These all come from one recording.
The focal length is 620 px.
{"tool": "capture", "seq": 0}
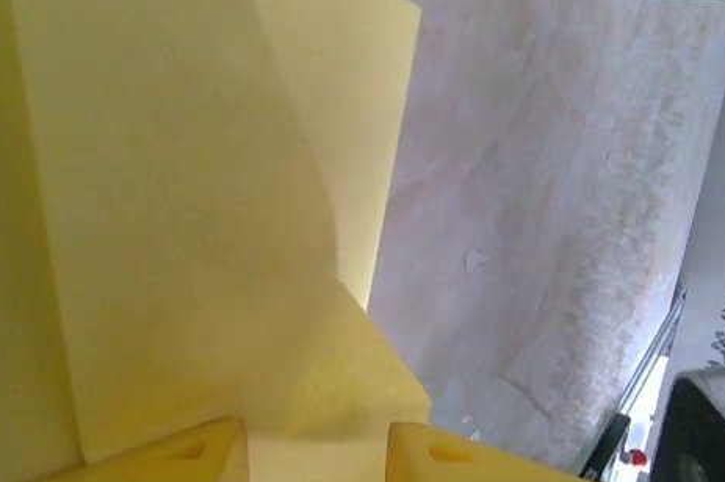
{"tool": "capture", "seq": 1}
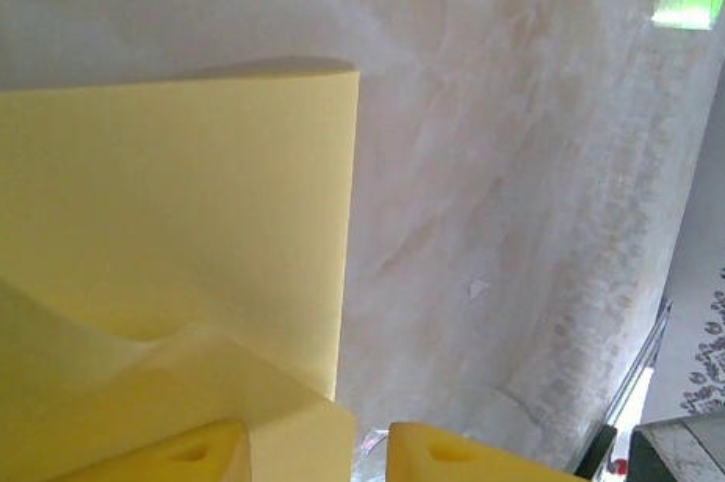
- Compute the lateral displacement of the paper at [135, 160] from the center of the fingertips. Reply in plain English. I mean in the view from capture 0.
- 0.8 inches left.
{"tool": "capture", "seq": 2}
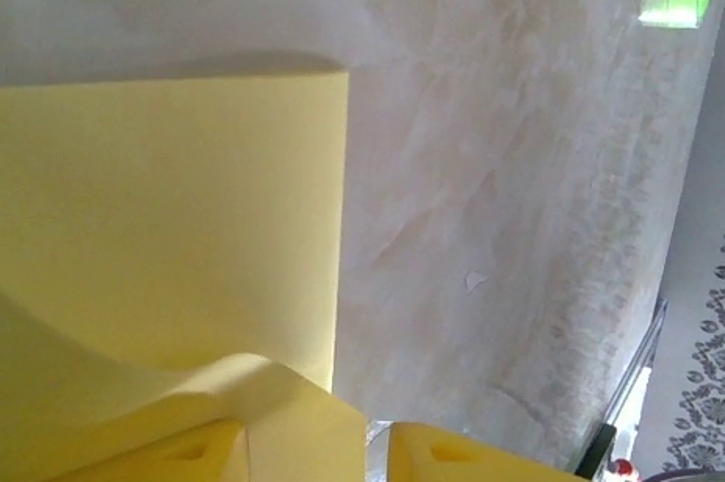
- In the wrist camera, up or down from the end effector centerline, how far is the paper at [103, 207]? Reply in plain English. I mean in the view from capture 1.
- Shift 1.7 inches up to line up.
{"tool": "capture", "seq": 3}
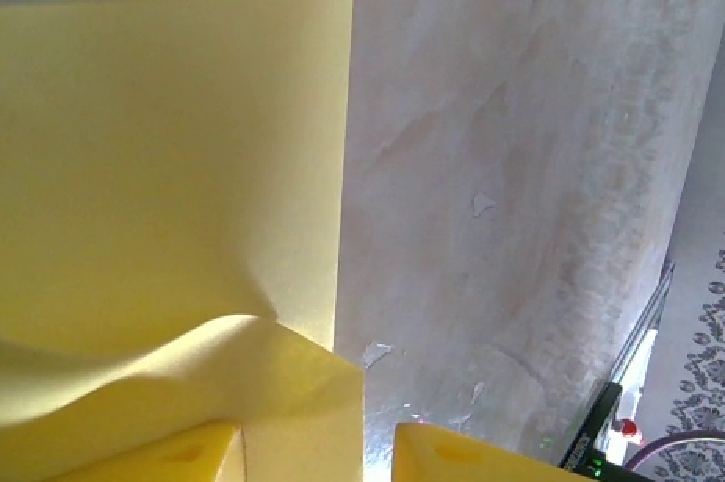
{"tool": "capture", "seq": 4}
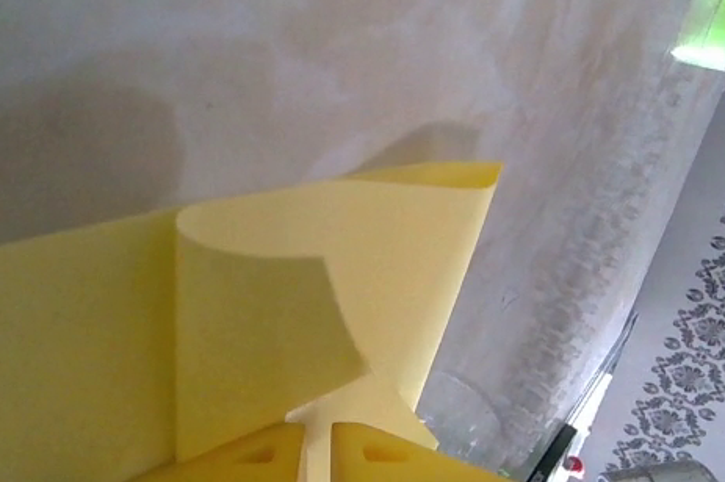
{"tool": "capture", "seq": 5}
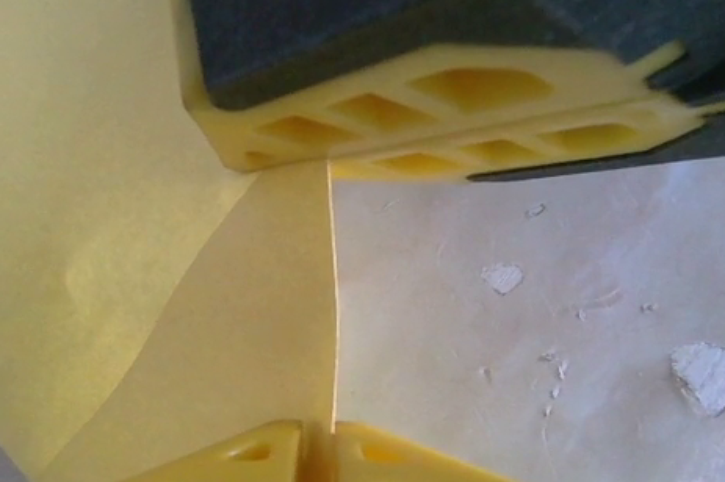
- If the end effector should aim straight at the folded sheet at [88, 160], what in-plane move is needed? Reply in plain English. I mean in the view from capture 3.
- 1.0 inches left and 1.9 inches up to line up with the folded sheet at [88, 160].
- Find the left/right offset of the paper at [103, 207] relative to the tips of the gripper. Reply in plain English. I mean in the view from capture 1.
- Maybe 0.9 inches left.
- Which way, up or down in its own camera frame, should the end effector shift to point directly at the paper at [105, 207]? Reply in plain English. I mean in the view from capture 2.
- Up, in the camera frame.
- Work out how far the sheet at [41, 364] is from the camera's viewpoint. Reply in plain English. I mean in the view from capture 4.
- 2.2 inches from the camera.
